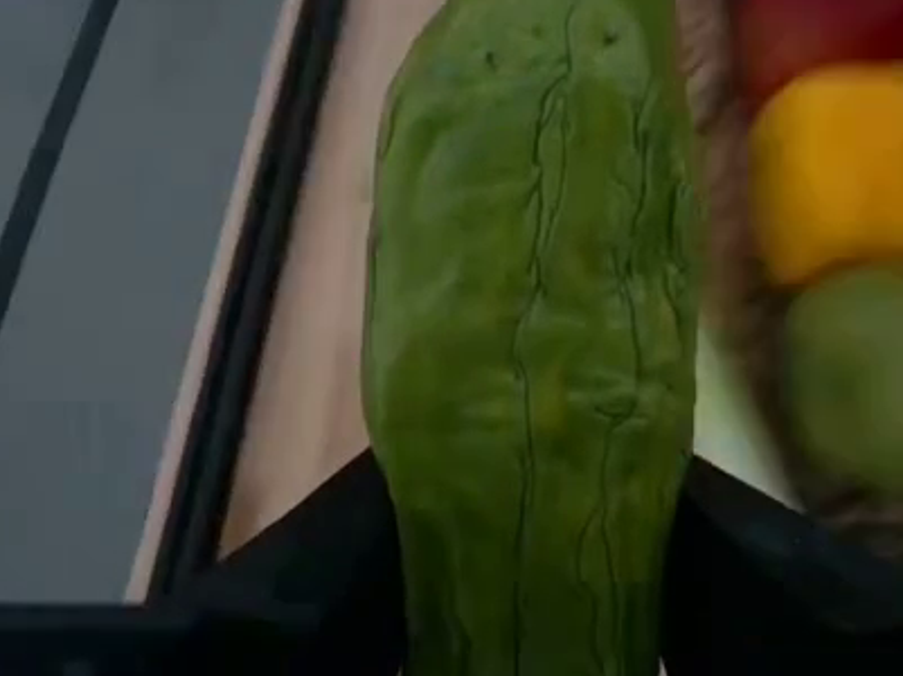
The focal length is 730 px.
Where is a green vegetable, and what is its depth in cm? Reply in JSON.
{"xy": [532, 339], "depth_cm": 7.3}
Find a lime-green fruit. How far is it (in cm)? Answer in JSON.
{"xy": [901, 375], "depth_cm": 22.7}
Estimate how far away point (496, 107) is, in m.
0.07
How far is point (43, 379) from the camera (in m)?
1.38
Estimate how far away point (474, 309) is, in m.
0.07
